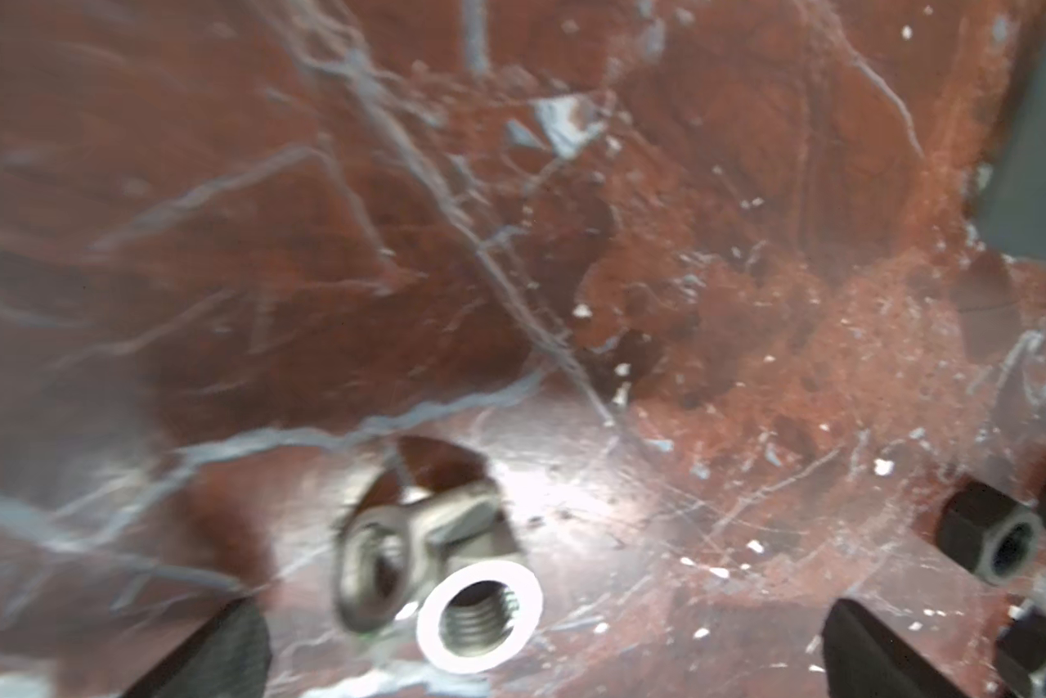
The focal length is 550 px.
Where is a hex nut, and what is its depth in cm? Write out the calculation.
Pixel: (987, 535)
Endpoints: (945, 509), (1031, 558)
Apparent span = sqrt((1031 - 945)^2 + (558 - 509)^2) = 99 px
Actual span ≈ 2.9 cm
Distance from the camera = focal length * actual span / apparent span = 550 * 2.9 / 99 = 16.1 cm
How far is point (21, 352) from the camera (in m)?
0.081
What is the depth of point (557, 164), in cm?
9.9
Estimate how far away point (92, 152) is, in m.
0.077
